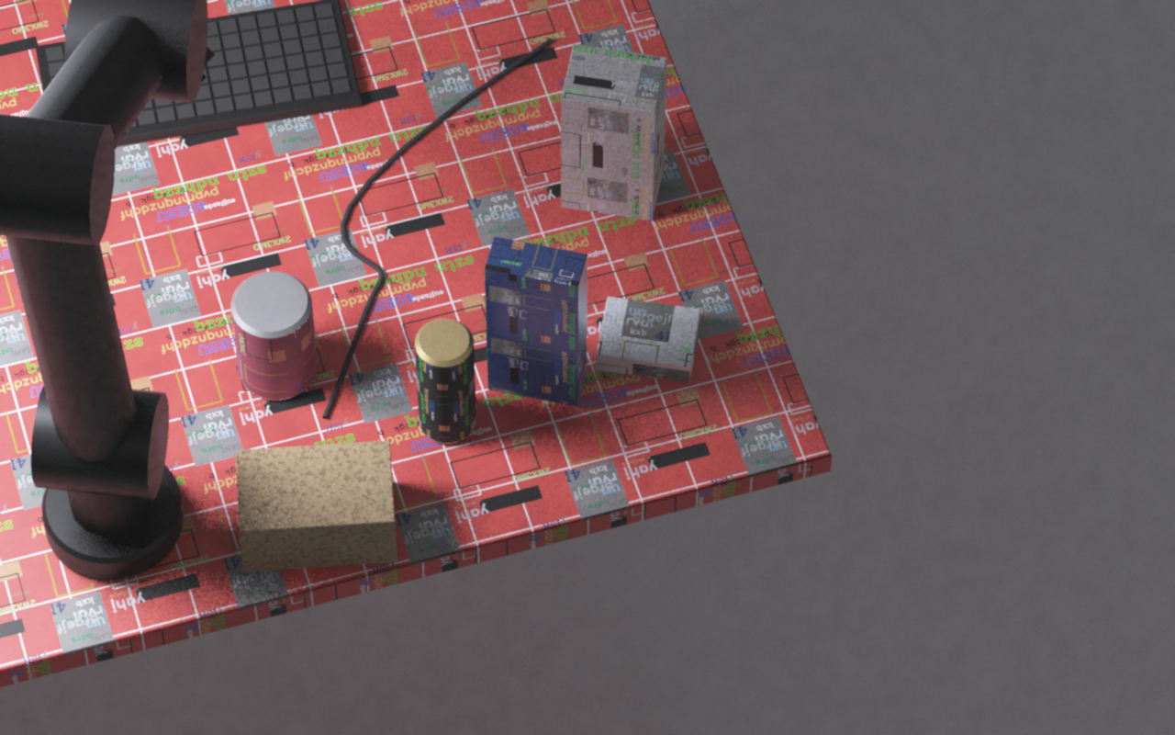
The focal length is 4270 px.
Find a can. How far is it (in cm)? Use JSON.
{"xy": [274, 335], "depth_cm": 386.8}
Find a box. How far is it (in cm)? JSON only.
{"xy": [648, 339], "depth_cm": 396.3}
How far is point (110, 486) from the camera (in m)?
3.739
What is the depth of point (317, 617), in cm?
491.6
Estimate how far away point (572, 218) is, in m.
4.074
